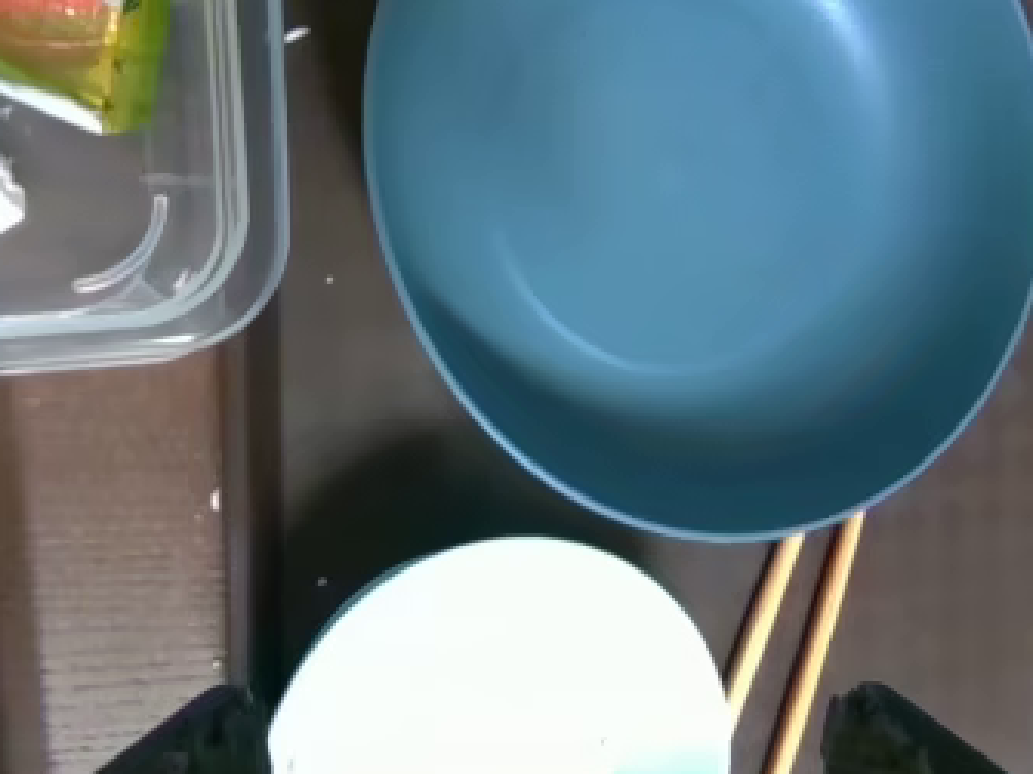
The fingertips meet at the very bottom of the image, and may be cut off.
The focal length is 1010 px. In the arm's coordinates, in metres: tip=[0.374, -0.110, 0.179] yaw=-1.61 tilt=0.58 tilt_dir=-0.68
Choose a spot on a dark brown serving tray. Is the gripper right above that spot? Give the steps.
Dark brown serving tray: pixel (371, 479)
Going straight down, the gripper lands at: (284, 509)
Error right in the picture ~ 0.023 m
Error up in the picture ~ 0.008 m
Picture right, in the arm's axes = (cos(yaw), sin(yaw)) = (cos(-1.61), sin(-1.61)) = (-0.039, -0.999)
Picture up, in the arm's axes = (-sin(yaw), cos(yaw)) = (0.999, -0.039)
Move = error right * picture right + error up * picture up = 0.023 * (-0.039, -0.999) + 0.008 * (0.999, -0.039) = (0.007, -0.023) m
New position = tip + move = (0.374, -0.110) + (0.007, -0.023) = (0.381, -0.133) m
Length of the move = sqrt(0.007**2 + (-0.023)**2) = 0.024 m
Lined up (within 0.02 m)? 0.024 >= 0.02, so no
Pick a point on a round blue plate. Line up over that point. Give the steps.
Round blue plate: pixel (707, 155)
Going straight down, the gripper lands at: (284, 509)
Error right in the picture ~ 0.123 m
Error up in the picture ~ 0.104 m
Picture right, in the arm's axes = (cos(yaw), sin(yaw)) = (cos(-1.61), sin(-1.61)) = (-0.039, -0.999)
Picture up, in the arm's axes = (-sin(yaw), cos(yaw)) = (0.999, -0.039)
Move = error right * picture right + error up * picture up = 0.123 * (-0.039, -0.999) + 0.104 * (0.999, -0.039) = (0.099, -0.127) m
New position = tip + move = (0.374, -0.110) + (0.099, -0.127) = (0.473, -0.237) m
Length of the move = sqrt(0.099**2 + (-0.127)**2) = 0.161 m
Lined up before the move (within 0.02 m)? 0.161 >= 0.02, so no
